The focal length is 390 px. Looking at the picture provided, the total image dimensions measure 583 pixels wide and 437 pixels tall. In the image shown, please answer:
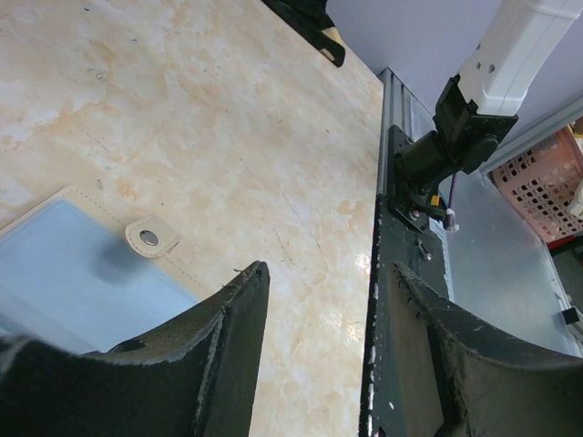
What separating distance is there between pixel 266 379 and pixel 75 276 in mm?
120

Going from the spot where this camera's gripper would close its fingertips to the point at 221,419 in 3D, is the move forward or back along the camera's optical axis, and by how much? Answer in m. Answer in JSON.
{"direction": "back", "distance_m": 0.060}

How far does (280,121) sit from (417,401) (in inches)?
13.13

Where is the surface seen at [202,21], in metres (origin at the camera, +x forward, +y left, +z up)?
(0.391, 0.086, 0.193)

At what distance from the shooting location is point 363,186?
44.4cm

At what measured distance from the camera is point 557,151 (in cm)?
75.7

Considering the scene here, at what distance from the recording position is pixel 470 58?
39.9 cm

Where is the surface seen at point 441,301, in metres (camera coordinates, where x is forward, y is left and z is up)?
(0.104, -0.041, -0.023)

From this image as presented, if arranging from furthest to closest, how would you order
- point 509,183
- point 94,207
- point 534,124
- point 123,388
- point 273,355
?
point 509,183 > point 534,124 > point 273,355 > point 94,207 > point 123,388

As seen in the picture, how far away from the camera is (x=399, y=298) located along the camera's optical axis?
0.391 ft

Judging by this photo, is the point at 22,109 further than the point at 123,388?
Yes

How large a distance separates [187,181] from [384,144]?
0.344m

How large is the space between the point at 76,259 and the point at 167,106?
0.470 ft

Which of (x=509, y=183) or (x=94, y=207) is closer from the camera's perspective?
(x=94, y=207)

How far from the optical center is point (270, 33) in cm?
47.8

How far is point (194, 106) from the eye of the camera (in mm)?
320

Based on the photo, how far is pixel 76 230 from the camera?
0.678 ft

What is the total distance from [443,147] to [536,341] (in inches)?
13.23

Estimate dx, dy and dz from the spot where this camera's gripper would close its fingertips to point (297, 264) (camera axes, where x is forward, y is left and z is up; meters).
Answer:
(0.159, 0.008, -0.016)

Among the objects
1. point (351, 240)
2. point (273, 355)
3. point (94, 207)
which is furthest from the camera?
point (351, 240)

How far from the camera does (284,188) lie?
0.346 meters

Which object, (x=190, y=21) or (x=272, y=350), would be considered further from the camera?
(x=190, y=21)

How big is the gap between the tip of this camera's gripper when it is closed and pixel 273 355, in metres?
0.125

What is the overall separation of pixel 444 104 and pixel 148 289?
0.385m

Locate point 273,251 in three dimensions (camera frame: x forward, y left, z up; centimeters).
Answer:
(29.7, 1.2, -2.5)

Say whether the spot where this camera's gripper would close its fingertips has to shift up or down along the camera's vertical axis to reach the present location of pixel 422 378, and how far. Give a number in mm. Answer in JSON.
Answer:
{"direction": "down", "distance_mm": 19}

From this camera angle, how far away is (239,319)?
0.101m
